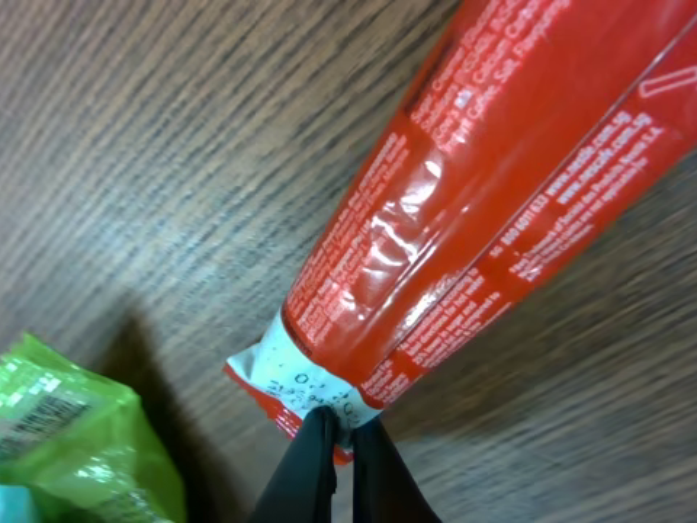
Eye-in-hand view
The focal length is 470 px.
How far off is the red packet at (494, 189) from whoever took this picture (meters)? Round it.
Approximately 0.06 m.
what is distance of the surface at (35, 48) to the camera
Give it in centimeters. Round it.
That's 10 cm.
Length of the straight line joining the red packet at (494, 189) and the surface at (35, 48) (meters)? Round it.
0.10 m
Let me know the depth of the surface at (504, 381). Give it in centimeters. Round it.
The depth is 9 cm.
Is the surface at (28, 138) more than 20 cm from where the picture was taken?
No.
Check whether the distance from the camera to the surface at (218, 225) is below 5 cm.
No.
